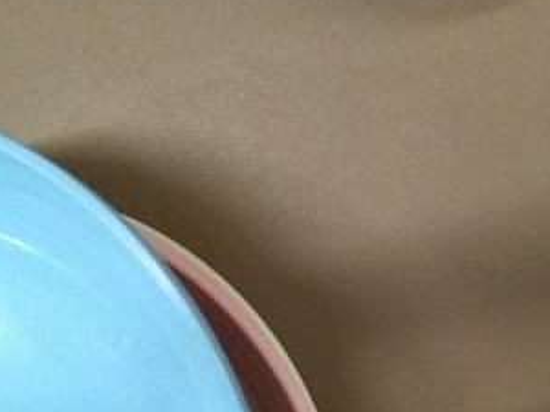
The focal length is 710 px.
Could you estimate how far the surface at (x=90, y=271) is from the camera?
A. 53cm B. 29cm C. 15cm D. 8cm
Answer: C
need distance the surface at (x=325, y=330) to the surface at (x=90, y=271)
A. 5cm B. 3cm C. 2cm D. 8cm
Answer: D
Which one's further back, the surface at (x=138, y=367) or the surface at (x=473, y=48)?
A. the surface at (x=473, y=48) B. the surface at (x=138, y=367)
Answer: A
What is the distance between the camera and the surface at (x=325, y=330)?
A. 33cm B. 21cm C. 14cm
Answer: B
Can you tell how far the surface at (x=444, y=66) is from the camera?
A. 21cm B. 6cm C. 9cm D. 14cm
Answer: A
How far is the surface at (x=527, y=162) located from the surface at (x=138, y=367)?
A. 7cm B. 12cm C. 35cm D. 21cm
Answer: B
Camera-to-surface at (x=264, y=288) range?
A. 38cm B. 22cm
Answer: B
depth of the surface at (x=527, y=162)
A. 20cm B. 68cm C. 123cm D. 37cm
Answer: A
